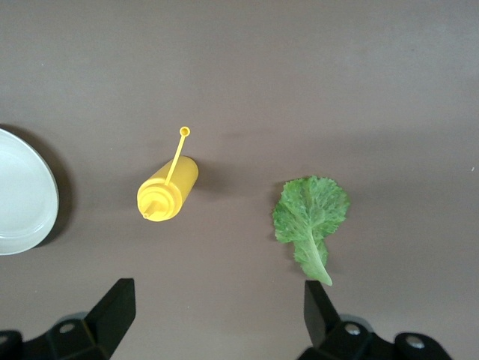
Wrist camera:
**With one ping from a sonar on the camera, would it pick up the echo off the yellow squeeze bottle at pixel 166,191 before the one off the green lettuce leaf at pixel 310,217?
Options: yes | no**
yes

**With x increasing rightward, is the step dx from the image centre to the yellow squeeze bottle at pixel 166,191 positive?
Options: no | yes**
no

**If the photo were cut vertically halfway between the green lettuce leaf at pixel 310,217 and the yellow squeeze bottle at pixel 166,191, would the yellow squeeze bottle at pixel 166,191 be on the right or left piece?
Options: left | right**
left

